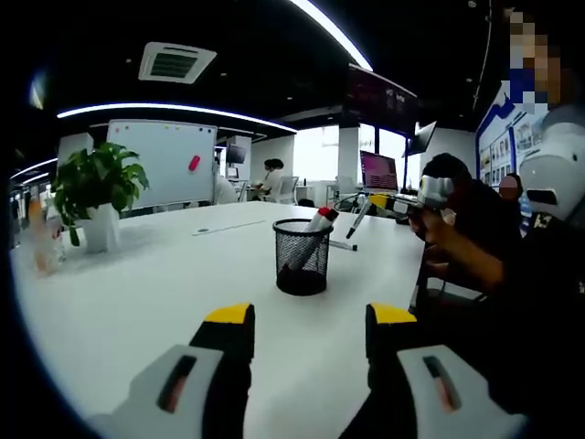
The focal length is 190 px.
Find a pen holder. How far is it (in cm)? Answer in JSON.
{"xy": [302, 251], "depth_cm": 25.5}
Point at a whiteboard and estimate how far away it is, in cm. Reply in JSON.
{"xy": [167, 145], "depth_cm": 101.3}
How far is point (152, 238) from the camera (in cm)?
46.3
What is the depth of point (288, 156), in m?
5.927
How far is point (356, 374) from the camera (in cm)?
13.5
